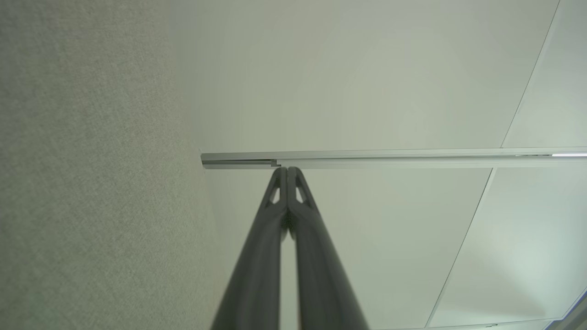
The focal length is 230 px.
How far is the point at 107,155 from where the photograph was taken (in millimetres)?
185

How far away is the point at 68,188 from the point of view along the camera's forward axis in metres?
0.15

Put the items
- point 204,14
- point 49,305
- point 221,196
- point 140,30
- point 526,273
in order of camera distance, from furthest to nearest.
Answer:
point 526,273 → point 221,196 → point 204,14 → point 140,30 → point 49,305

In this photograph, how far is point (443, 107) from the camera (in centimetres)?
58.7

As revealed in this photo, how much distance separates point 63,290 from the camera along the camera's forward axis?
14.6cm

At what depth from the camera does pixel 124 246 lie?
200mm

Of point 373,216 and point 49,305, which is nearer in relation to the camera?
point 49,305

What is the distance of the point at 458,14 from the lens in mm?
499

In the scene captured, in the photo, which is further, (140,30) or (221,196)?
(221,196)

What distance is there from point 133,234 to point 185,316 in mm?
175

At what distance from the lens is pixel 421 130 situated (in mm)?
614

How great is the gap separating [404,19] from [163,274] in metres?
0.66

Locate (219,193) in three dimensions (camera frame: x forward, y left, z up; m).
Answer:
(0.716, 0.230, -0.112)

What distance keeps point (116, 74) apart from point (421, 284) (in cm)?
110.3

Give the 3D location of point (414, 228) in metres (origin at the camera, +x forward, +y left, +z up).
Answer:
(0.760, -0.416, -0.238)

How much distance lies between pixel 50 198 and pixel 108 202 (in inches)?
1.81

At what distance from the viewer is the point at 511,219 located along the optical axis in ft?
2.43

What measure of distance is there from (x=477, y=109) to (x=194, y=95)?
74.6 cm

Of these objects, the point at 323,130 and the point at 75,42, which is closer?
the point at 75,42

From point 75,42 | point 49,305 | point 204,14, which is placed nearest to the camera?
point 49,305

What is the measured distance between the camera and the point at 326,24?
1.681 ft

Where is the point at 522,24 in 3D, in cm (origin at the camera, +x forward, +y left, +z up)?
(50.4, -55.0, 32.2)

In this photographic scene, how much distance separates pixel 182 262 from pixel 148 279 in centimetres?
7.4
